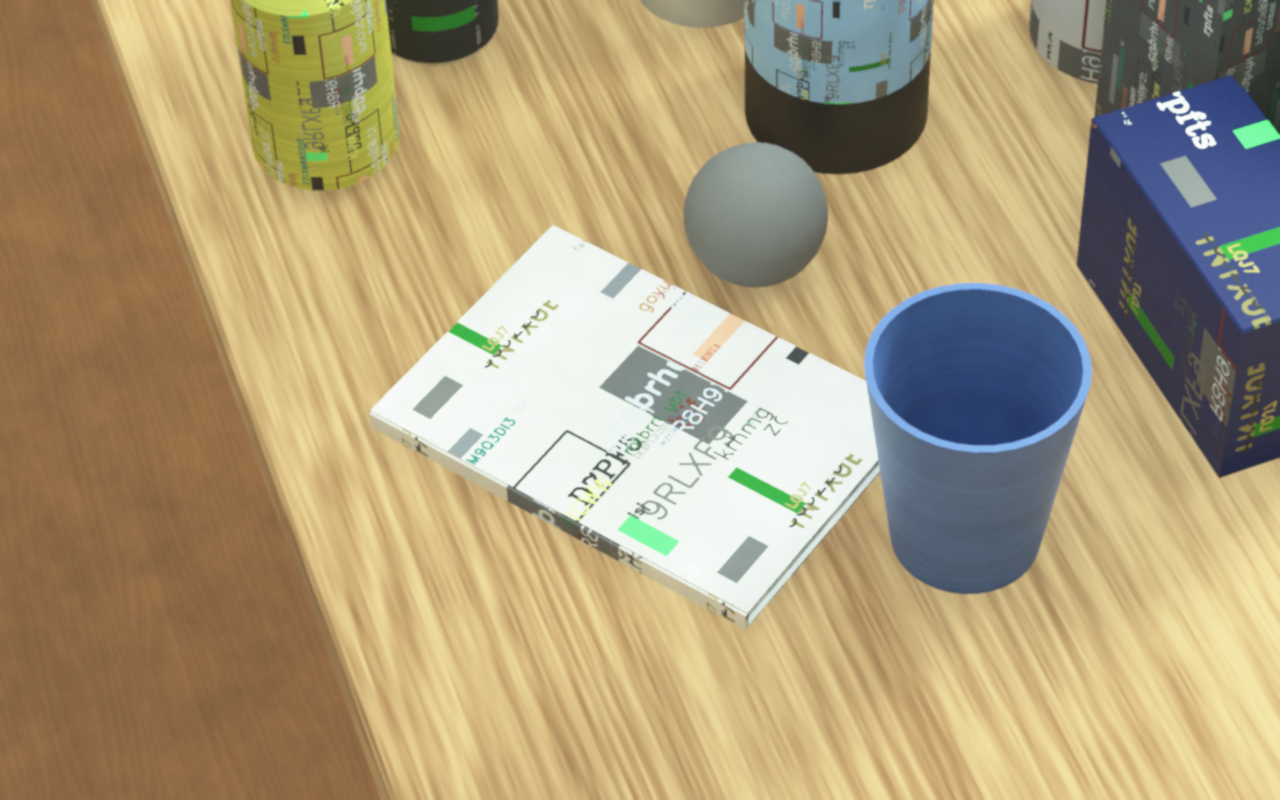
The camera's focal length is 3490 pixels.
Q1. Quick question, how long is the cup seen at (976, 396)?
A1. 0.4 feet

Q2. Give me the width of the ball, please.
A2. 0.2 feet

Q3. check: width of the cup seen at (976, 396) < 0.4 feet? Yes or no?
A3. yes

